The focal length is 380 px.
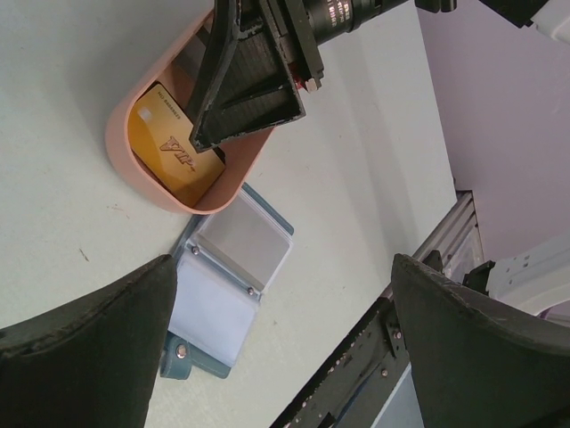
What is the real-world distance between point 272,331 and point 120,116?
245 millimetres

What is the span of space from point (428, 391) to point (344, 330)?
0.370 m

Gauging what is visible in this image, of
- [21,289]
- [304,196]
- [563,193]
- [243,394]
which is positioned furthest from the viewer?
[563,193]

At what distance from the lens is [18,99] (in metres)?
0.236

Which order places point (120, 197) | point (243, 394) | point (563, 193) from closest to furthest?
point (120, 197), point (243, 394), point (563, 193)

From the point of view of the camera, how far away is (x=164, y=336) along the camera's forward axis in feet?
0.438

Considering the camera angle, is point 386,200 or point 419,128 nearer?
point 386,200

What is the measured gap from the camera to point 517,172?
0.708 m

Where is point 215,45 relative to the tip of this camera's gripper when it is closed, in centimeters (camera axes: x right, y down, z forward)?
(-4.2, -12.1, 8.4)

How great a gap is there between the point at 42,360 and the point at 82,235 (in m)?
0.215

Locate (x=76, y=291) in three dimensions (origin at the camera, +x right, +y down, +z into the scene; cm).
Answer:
(-14.0, 5.2, 25.6)

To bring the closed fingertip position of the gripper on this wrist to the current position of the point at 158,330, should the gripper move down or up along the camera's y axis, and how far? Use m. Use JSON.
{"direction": "down", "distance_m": 0.020}

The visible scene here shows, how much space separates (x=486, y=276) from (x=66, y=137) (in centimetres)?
48.8

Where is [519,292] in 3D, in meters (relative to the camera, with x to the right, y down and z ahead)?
(0.264, 0.089, 0.425)

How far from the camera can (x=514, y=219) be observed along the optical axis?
29.56 inches

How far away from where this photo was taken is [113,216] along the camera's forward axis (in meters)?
0.275

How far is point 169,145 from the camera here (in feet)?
0.972

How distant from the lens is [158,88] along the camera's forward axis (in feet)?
0.953

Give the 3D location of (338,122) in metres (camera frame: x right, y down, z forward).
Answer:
(0.066, -0.112, 0.470)

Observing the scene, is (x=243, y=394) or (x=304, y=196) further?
(x=304, y=196)

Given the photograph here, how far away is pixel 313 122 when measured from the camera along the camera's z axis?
43.5cm

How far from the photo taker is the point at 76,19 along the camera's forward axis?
26.0 centimetres

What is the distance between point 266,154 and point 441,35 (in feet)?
1.622

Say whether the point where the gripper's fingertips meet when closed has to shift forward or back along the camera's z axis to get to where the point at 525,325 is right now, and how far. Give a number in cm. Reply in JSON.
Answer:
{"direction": "back", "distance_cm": 7.1}

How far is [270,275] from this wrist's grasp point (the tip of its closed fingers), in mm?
217

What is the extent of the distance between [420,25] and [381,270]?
46.3 centimetres

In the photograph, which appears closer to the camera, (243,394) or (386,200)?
(243,394)
